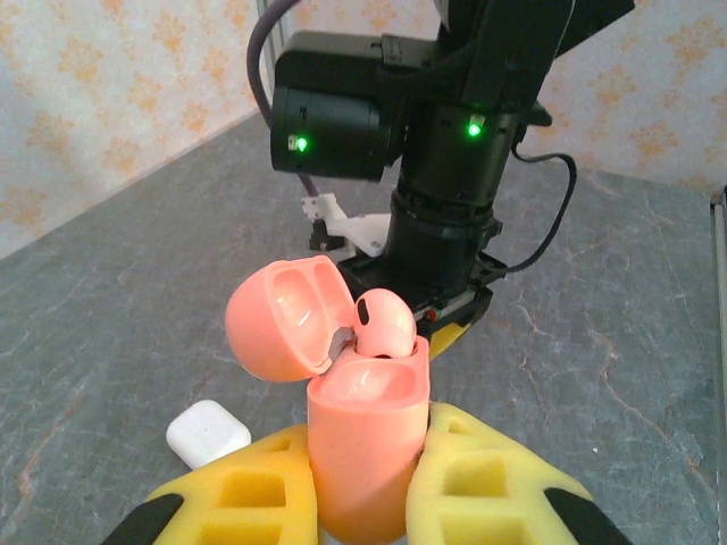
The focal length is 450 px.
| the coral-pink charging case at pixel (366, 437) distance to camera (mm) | 68 |
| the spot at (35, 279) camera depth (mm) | 482 |
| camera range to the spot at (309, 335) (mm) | 85 |
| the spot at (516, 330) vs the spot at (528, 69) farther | spot at (516, 330) |
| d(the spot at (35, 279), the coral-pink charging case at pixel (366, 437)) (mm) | 543 |
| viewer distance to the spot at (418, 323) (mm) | 263 |
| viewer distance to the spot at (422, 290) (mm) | 266 |
